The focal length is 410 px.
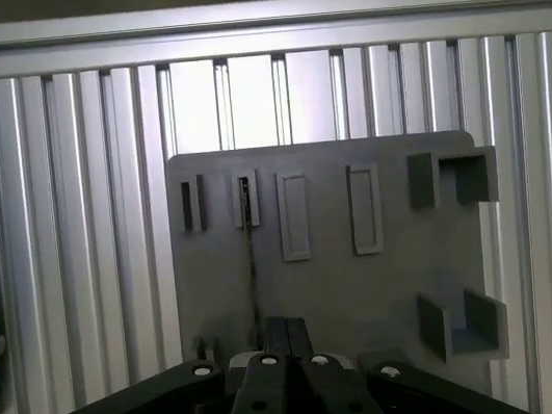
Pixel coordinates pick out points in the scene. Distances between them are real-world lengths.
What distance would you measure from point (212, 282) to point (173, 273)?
0.094 ft

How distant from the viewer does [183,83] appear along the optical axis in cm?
27.6

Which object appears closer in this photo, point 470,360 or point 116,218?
point 470,360

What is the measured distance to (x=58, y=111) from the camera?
271 millimetres

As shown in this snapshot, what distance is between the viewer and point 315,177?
0.899 feet

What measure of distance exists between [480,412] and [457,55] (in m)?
0.265

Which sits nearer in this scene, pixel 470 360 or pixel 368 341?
pixel 470 360

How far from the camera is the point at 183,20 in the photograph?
0.895 ft

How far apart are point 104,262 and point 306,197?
14.5 centimetres

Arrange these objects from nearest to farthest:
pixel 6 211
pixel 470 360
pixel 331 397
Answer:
pixel 331 397 < pixel 470 360 < pixel 6 211

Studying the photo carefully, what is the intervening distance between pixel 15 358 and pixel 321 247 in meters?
0.226

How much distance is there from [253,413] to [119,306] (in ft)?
0.729

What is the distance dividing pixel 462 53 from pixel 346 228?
145mm

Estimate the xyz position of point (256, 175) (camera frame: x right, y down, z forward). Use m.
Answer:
(-0.013, -0.021, 0.271)

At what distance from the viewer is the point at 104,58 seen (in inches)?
10.68

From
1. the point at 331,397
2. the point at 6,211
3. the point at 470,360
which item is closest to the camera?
the point at 331,397

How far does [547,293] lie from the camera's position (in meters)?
0.295

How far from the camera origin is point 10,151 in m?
0.270

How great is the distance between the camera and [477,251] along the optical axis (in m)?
0.283

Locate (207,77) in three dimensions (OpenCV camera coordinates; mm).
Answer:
(-47, -89, 277)

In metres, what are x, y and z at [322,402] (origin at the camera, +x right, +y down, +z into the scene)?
(0.010, 0.042, 0.089)

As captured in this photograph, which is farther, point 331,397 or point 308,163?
point 308,163

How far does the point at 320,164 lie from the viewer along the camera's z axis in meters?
0.274
